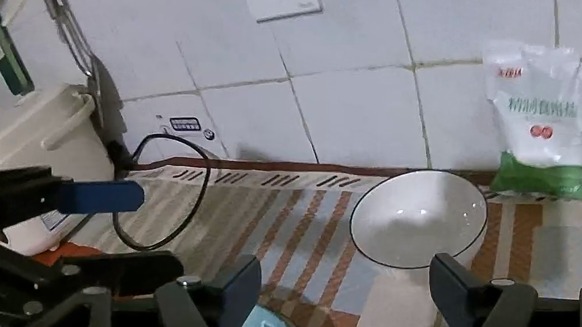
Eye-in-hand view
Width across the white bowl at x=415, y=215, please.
11.8 centimetres.

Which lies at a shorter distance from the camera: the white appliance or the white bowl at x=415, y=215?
The white bowl.

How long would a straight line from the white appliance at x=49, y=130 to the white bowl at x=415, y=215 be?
53.5 centimetres.

